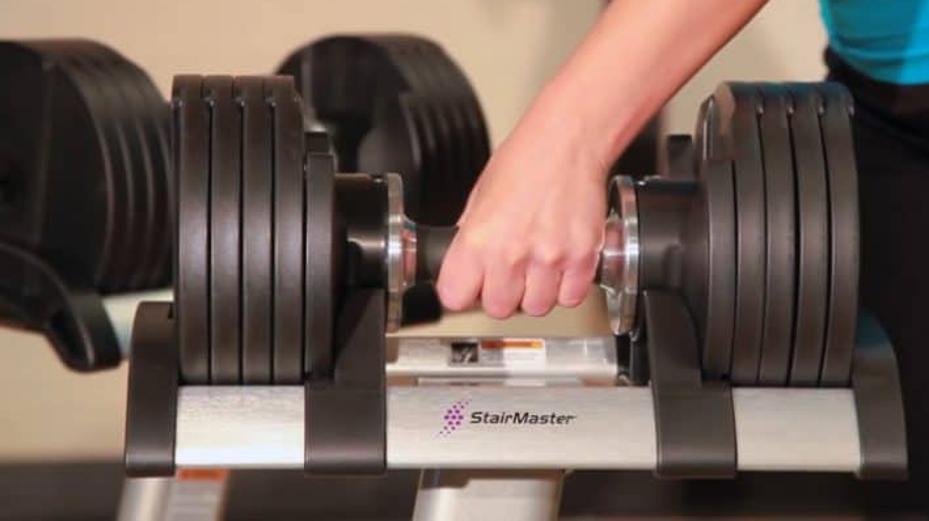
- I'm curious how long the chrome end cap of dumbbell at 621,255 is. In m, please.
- 0.09 meters
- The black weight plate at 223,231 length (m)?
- 0.16 meters
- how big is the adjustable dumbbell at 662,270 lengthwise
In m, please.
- 0.36 meters
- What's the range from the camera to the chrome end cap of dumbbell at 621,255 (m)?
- 1.31 meters
